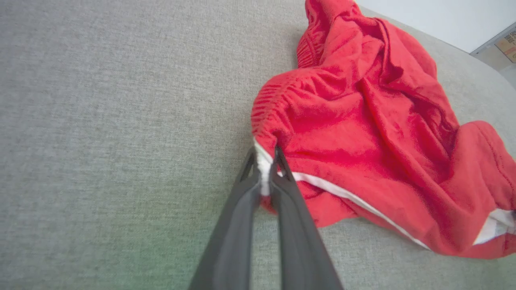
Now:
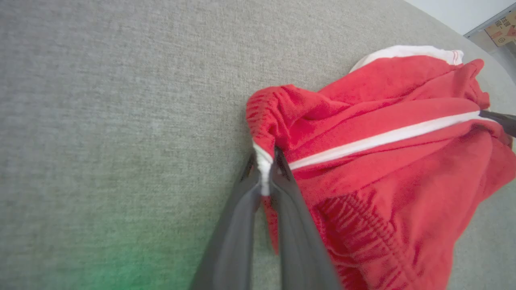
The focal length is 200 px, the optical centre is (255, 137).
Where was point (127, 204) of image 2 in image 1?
[167, 136]
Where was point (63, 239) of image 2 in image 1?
[127, 152]
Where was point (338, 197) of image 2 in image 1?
[314, 148]
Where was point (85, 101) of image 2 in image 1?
[144, 76]
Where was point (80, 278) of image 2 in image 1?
[135, 176]
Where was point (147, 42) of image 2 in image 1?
[182, 45]
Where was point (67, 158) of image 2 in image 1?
[132, 107]
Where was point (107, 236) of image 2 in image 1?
[154, 154]
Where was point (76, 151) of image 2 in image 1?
[138, 104]
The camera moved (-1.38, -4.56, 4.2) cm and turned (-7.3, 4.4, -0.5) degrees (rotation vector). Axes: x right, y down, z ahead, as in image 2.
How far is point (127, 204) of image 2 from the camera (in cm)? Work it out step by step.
Same point in image 1: (167, 136)
Lens distortion: small
With the camera's turn undone = (167, 136) rotated by (7.3, -4.4, 0.5) degrees = (147, 109)
Parallax in y = 109 - 204 = -95 px
Pixels from centre = 109 - 137 = -28 px
Depth = (focal length · move down - pixels from centre · move ahead) / parallax = (200 · (-4.56) - (-28) · 4.2) / (-95) = (-912 - (-117.6)) / (-95) = -794.4 / (-95) = 8.4 cm
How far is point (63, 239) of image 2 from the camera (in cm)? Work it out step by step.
Same point in image 1: (127, 152)
Lens distortion: too large to triangulate
Depth by eye ≈ 7.2 cm
